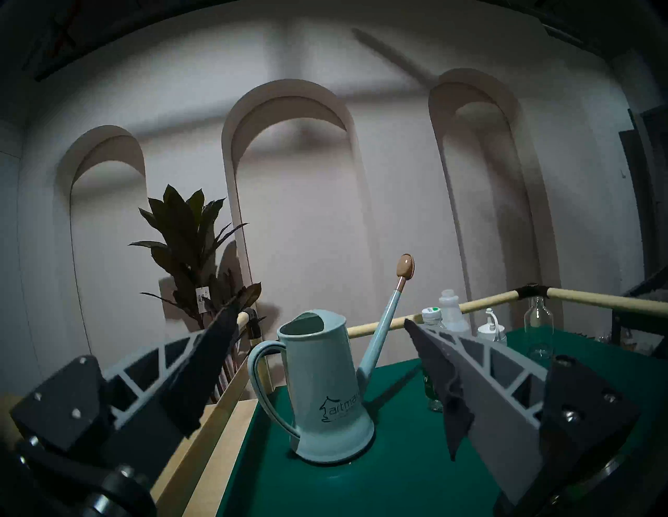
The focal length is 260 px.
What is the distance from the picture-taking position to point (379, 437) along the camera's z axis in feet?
1.272

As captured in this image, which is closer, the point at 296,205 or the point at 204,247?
the point at 204,247

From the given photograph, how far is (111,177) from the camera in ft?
5.087

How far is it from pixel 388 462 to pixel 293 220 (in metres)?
1.454

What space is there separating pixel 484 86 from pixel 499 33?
1.891 ft

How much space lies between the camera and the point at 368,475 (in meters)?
0.311

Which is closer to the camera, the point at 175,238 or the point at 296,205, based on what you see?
the point at 175,238

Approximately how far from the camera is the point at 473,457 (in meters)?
0.296

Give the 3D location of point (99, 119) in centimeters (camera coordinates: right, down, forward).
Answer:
(-155.1, -93.2, 137.6)

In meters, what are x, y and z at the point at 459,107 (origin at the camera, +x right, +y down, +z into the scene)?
(1.004, -1.146, 1.772)

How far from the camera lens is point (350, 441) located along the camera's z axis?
354mm

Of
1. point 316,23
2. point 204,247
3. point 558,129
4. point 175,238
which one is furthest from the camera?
point 558,129

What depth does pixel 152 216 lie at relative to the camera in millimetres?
1120

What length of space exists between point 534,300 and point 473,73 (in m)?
1.923

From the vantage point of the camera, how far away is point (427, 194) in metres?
1.516

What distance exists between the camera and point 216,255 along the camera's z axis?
141.3cm

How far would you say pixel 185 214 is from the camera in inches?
43.96

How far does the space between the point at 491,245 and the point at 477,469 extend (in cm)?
182.1

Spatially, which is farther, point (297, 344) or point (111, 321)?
point (111, 321)

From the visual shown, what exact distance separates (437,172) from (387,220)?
453 millimetres

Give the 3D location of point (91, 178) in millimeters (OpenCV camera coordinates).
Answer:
(-1726, -569, 1541)

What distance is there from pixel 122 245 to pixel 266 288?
1.028 metres

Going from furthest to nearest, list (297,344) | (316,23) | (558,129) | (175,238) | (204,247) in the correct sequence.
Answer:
(558,129), (316,23), (204,247), (175,238), (297,344)
